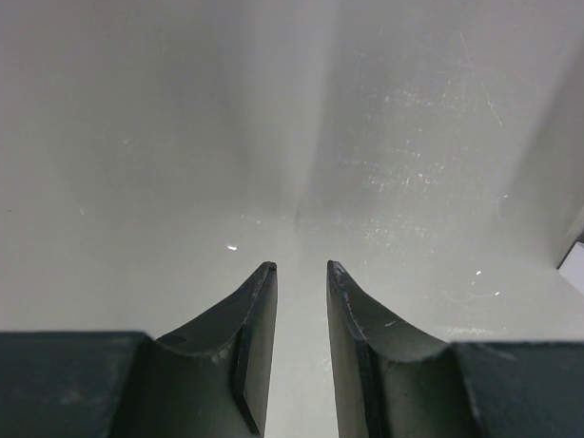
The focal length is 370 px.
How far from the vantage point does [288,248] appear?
182 millimetres

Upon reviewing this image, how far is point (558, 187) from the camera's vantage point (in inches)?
6.82

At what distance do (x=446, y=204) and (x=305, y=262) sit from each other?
73 millimetres

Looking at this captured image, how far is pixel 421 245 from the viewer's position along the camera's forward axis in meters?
0.186

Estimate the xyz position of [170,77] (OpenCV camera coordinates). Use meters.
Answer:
(-0.046, -0.054, 0.141)

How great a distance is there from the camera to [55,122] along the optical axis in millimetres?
147

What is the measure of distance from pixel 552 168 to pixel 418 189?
0.205 feet

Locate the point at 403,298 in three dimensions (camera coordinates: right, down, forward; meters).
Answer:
(0.062, 0.044, 0.203)

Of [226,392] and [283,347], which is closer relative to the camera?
[226,392]

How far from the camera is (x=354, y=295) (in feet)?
0.343

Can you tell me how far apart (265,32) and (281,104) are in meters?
0.026

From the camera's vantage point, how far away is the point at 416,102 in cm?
15.1

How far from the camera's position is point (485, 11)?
5.34 inches

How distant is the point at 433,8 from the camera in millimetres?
134

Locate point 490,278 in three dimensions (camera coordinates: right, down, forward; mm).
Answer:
(108, 33, 199)

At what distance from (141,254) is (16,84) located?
8.4cm

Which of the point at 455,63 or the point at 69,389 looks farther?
the point at 455,63

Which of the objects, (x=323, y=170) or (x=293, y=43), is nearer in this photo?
(x=293, y=43)

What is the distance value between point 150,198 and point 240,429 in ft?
0.379

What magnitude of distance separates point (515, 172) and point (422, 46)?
0.246 ft

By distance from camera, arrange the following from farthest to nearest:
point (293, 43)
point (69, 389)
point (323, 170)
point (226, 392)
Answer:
1. point (323, 170)
2. point (293, 43)
3. point (226, 392)
4. point (69, 389)

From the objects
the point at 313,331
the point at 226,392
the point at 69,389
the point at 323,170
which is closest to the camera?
the point at 69,389

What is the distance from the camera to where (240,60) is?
14.0 cm
